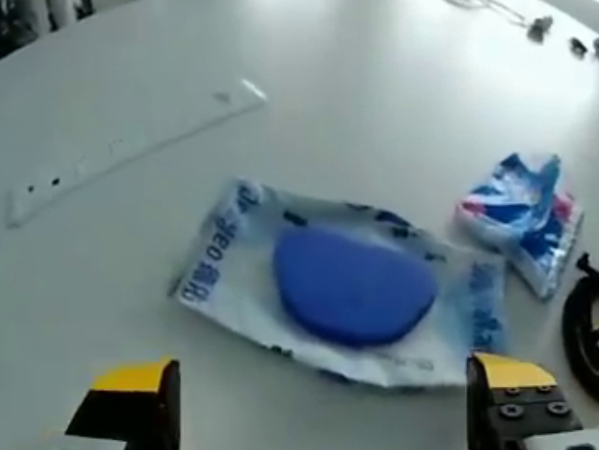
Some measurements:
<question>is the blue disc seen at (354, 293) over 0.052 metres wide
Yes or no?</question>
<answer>Yes.</answer>
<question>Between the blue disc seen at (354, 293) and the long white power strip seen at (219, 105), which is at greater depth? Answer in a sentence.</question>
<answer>Between the blue disc seen at (354, 293) and the long white power strip seen at (219, 105), the one lying at greater depth is the long white power strip.</answer>
